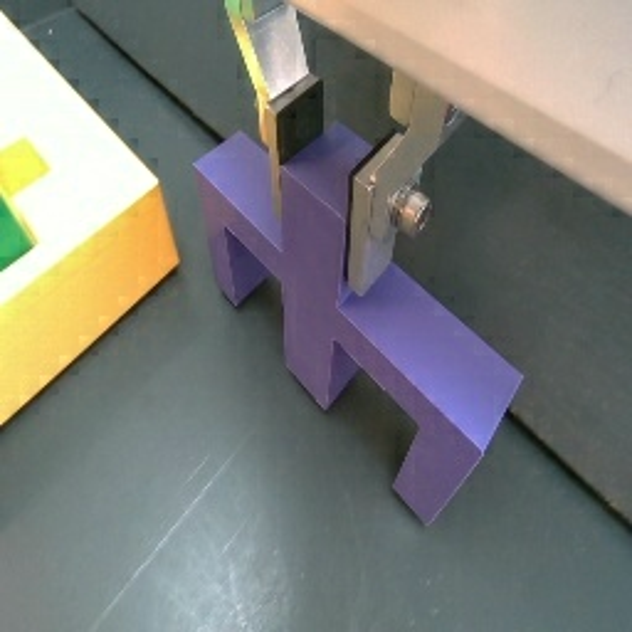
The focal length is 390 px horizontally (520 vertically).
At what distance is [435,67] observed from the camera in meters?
0.071

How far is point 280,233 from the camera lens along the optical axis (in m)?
0.171

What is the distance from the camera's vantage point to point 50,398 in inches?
8.12

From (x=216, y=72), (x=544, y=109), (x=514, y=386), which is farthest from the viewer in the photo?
(x=216, y=72)

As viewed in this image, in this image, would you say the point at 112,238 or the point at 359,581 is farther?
the point at 112,238

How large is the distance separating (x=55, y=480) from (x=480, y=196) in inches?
9.56

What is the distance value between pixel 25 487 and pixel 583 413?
0.275 m

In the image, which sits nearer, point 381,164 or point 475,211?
point 381,164

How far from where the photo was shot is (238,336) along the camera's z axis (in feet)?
0.747

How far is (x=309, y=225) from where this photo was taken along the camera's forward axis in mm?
142

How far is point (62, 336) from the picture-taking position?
0.658 feet

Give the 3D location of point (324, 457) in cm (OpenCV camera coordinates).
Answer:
(0.8, 5.5, 19.8)

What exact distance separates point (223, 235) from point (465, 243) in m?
0.130

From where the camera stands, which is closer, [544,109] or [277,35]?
[544,109]

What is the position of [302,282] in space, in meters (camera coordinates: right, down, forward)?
(-0.003, -0.010, 0.164)

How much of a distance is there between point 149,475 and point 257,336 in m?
0.080

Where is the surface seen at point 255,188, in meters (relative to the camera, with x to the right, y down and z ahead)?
(-0.025, -0.045, 0.183)

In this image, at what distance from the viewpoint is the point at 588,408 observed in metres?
0.186

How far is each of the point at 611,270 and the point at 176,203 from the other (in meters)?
0.258

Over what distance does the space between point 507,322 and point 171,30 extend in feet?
0.989

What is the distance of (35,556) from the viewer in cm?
17.3

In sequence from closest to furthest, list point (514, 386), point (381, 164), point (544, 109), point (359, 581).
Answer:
1. point (544, 109)
2. point (381, 164)
3. point (514, 386)
4. point (359, 581)

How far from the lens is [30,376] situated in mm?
196
